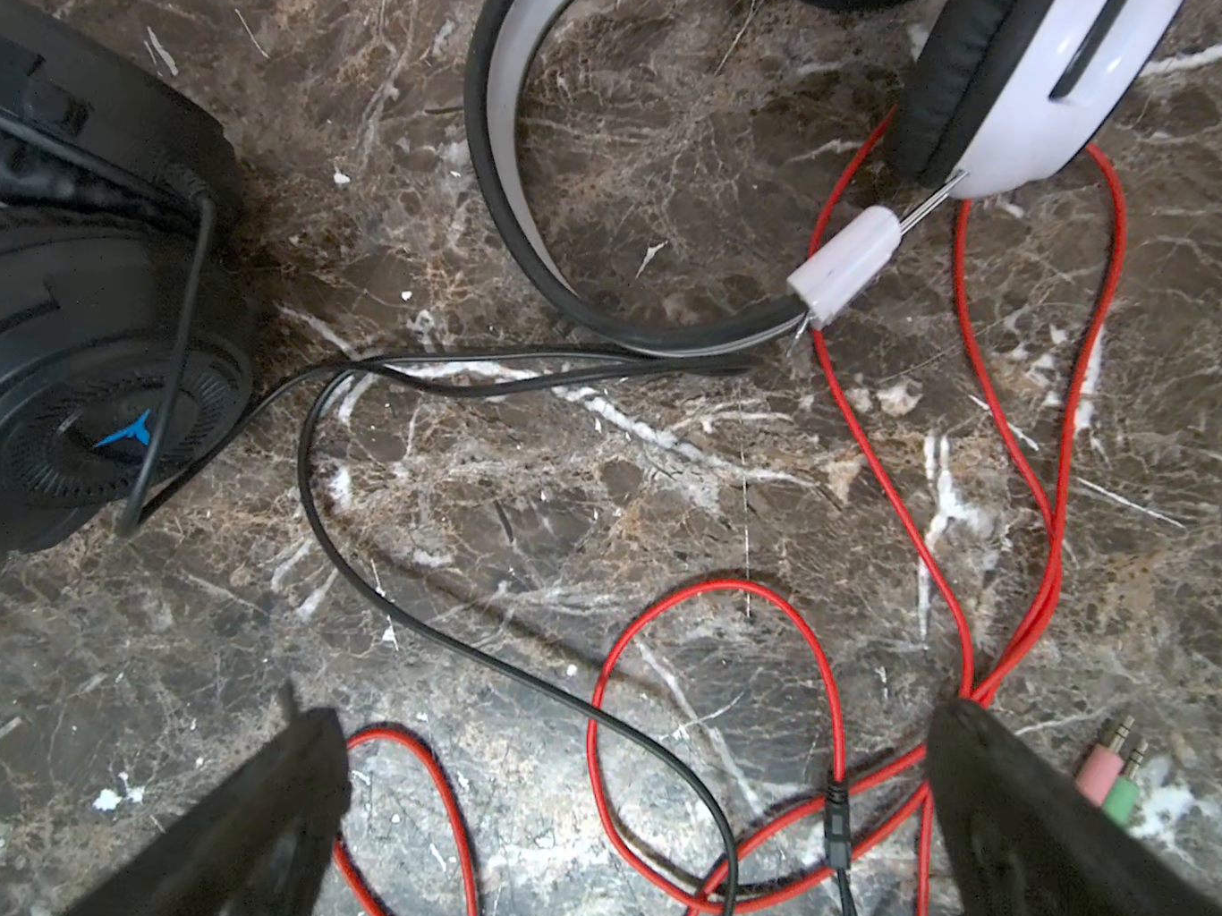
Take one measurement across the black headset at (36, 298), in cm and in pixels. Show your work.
True span ≈ 16.1 cm
Endpoints: (6, 549), (69, 28)
Apparent span = √((69 − 6)² + (549 − 28)²) = 525 px
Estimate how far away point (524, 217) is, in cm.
22.9
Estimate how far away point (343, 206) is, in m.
0.255
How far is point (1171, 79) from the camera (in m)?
0.235
